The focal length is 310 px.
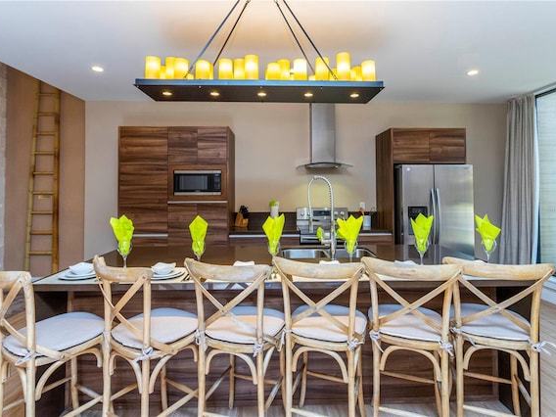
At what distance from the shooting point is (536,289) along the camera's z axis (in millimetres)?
1502

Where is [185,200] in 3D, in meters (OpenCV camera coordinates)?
(-1.17, -0.10, 3.89)

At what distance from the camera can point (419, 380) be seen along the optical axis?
1.80m

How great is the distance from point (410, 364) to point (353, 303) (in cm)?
88

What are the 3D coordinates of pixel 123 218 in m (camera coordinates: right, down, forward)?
(-0.96, 0.06, 1.90)

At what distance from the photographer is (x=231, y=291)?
1.87m

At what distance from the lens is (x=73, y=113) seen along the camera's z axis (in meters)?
4.43

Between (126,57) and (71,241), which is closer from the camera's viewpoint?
(126,57)

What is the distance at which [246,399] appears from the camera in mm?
1948

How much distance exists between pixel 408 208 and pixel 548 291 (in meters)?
2.04

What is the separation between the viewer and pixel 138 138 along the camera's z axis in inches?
152

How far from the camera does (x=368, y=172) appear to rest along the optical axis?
466 centimetres

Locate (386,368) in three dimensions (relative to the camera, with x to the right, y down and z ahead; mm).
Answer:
(681, 1010, 1992)

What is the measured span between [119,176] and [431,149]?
3.96m

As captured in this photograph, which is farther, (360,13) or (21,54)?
(21,54)

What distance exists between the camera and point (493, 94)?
4306mm

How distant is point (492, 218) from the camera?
4749 millimetres

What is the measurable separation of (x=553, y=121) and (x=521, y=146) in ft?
1.38

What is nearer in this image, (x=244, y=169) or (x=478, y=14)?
(x=478, y=14)

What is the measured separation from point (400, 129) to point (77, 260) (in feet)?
15.8

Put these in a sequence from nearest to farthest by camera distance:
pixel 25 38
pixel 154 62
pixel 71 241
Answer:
pixel 154 62
pixel 25 38
pixel 71 241

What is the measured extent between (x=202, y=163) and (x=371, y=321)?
2906 millimetres

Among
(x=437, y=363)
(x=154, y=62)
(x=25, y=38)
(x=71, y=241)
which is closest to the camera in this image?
(x=437, y=363)
